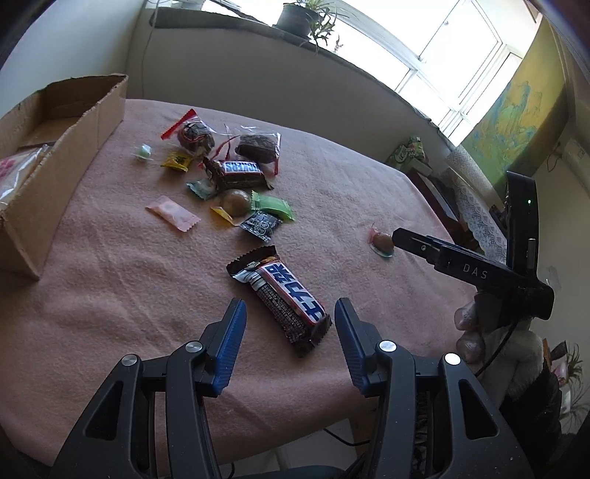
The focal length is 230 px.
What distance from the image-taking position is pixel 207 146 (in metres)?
0.207

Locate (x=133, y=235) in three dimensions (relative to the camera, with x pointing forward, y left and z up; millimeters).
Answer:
(138, 116, 7)

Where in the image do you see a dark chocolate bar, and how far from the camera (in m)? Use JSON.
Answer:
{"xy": [283, 298], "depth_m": 0.146}

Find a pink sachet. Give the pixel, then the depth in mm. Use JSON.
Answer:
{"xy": [173, 213], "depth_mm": 163}

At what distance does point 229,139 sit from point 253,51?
1.884 feet

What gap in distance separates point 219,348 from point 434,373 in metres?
0.080

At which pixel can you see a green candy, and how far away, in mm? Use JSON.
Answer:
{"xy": [273, 206], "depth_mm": 215}

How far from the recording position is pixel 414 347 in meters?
0.188

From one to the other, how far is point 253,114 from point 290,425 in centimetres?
83.3

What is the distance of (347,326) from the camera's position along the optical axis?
0.302 feet

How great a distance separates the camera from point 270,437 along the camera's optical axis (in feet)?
0.326

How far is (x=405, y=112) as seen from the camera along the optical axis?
77.9cm

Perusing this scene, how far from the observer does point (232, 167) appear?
20.1 centimetres

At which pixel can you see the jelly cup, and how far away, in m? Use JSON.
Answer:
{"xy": [382, 241], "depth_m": 0.254}

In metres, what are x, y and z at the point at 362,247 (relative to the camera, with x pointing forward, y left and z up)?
(0.244, -0.080, -0.002)

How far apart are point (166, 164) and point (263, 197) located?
10.3 cm

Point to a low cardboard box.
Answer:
(73, 121)

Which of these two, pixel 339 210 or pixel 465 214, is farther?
pixel 465 214

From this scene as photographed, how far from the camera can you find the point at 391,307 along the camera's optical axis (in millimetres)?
207

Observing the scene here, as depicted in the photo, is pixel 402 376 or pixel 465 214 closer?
pixel 402 376

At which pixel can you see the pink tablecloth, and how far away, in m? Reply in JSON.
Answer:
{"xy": [111, 294], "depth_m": 0.109}

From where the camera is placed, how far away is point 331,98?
2.309 ft

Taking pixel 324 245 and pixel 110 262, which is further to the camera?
pixel 324 245
